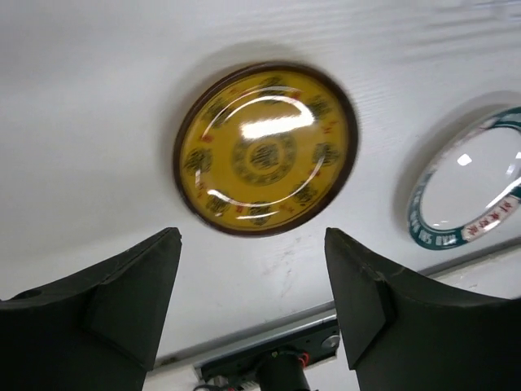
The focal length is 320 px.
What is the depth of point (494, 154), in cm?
33.5
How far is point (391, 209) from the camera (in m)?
0.35
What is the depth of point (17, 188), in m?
0.22
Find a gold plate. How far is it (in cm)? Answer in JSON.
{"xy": [266, 142], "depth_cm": 25.1}
